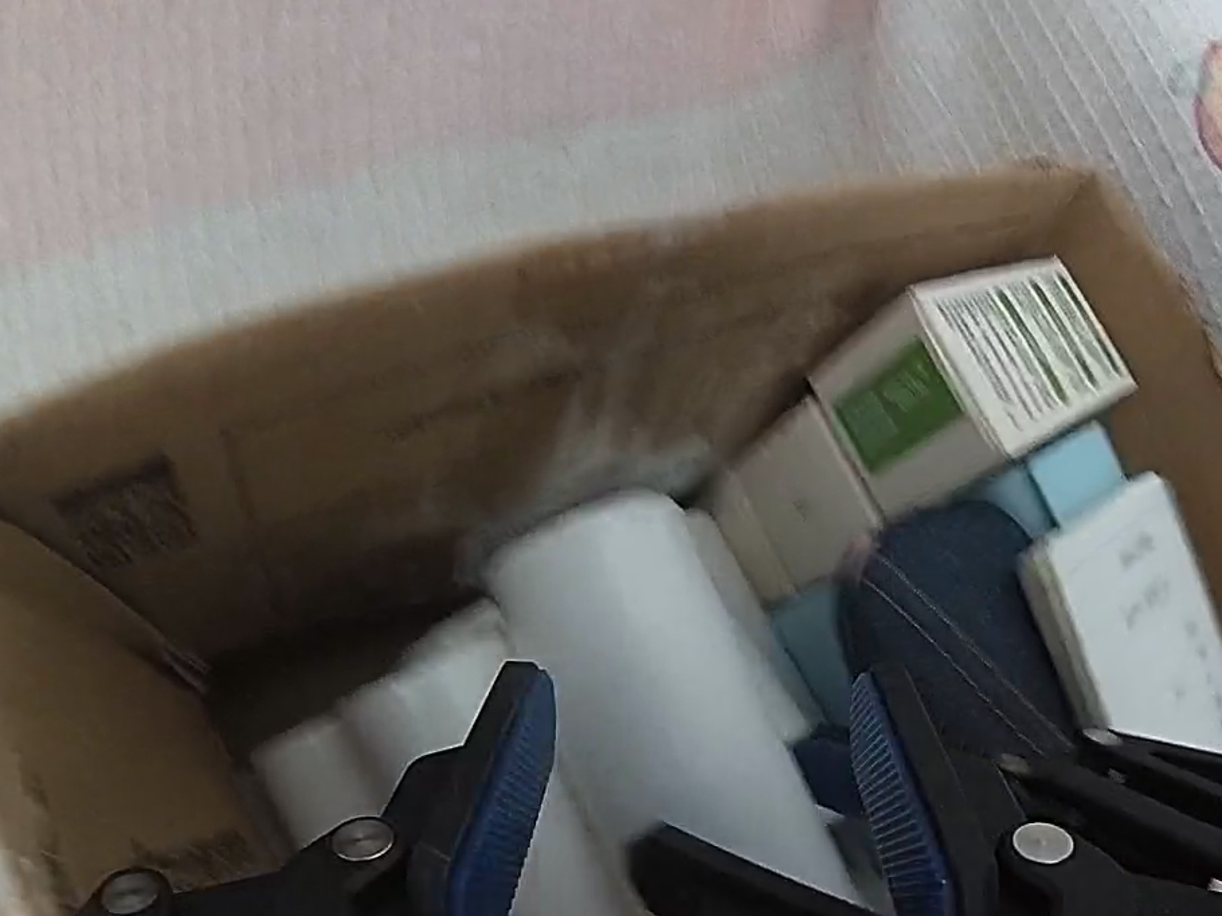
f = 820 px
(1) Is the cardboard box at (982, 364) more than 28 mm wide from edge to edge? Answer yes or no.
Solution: Yes
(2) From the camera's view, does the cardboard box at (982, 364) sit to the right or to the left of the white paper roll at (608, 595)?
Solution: Right
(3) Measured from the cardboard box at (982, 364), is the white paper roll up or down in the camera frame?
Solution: Down
